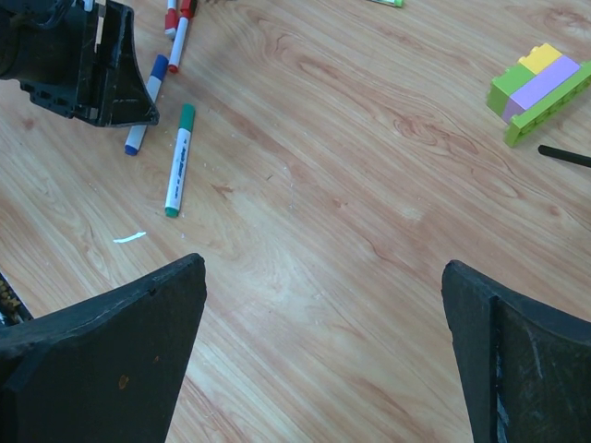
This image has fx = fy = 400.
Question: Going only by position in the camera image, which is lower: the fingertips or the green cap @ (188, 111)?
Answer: The fingertips

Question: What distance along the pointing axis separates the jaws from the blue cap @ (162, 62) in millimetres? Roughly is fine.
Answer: 332 mm

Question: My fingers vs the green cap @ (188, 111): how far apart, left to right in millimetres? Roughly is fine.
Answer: Left by 151 mm

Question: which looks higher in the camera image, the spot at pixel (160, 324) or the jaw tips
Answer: The jaw tips

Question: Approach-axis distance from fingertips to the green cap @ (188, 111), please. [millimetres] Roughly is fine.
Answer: 266 mm

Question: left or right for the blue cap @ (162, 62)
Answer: Left

